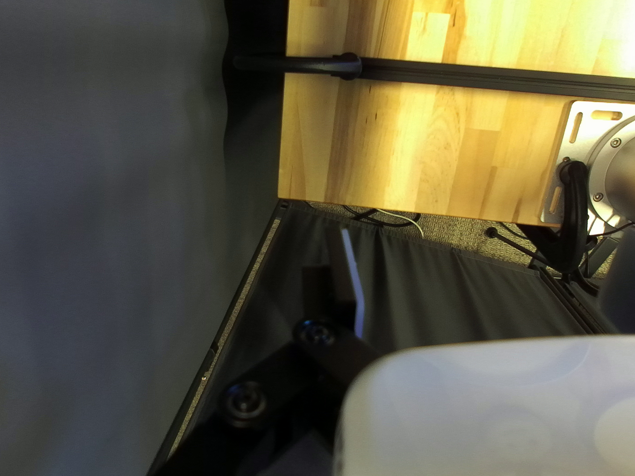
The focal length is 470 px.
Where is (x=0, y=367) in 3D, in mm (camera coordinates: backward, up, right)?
(-290, -84, -206)

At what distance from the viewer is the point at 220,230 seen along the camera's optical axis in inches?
27.06

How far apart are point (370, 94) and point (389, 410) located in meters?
0.454

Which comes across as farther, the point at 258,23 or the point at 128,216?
the point at 258,23

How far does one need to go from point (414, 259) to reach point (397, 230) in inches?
5.35

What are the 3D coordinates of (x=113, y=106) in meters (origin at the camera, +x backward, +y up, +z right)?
(-0.374, 0.108, -0.167)

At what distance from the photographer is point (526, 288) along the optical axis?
3.730ft

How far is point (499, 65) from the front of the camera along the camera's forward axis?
1.543ft

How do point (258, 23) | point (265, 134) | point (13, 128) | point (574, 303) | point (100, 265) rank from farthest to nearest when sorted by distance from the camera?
point (574, 303), point (265, 134), point (258, 23), point (100, 265), point (13, 128)

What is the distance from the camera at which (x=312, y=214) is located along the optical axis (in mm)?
1108

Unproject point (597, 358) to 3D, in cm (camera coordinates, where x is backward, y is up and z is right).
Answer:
(-7.8, -1.9, 4.5)

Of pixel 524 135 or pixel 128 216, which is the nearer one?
pixel 128 216

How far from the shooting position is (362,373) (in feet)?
0.261

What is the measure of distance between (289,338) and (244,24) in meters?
0.461

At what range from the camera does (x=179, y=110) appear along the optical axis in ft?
1.623

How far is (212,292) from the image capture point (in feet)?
2.244

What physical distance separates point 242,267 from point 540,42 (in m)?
0.558

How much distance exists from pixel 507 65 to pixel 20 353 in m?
0.486

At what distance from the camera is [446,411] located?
0.226 ft

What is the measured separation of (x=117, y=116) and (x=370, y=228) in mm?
899

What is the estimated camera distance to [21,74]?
0.276m

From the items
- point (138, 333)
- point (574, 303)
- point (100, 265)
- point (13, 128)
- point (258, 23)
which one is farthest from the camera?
point (574, 303)

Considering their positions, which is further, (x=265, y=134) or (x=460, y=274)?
(x=460, y=274)
